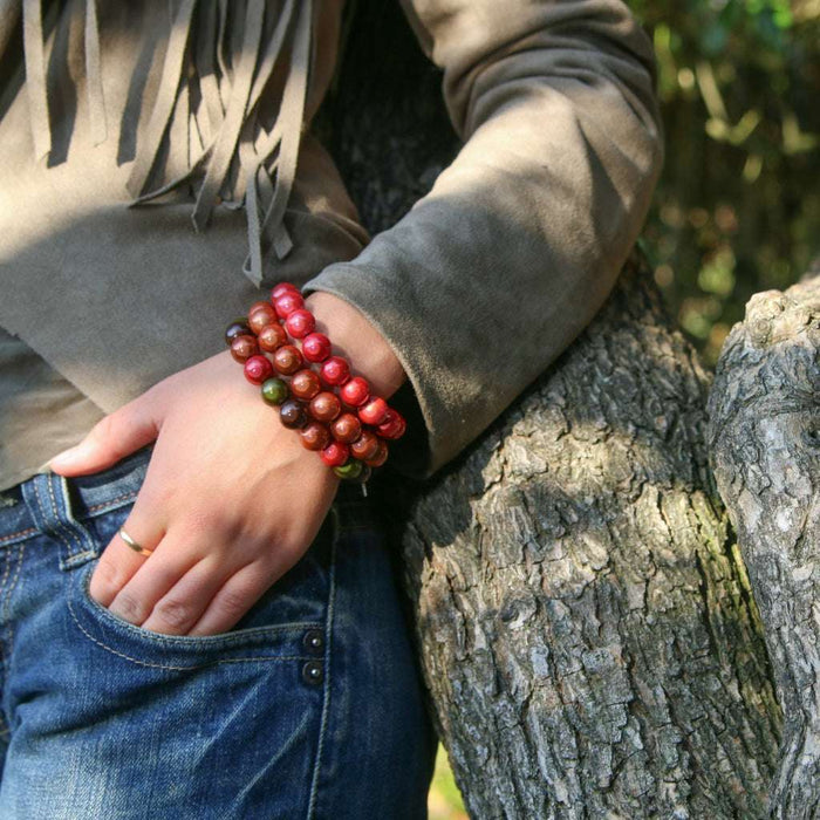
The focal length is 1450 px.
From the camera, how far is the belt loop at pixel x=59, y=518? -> 53.9 centimeters
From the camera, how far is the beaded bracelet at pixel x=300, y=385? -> 52.1 centimeters
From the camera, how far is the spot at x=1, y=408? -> 55.5 centimeters
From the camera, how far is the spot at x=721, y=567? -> 56.4 centimeters
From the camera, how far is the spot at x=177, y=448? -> 52.0 centimeters
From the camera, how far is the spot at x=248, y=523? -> 52.0 centimeters
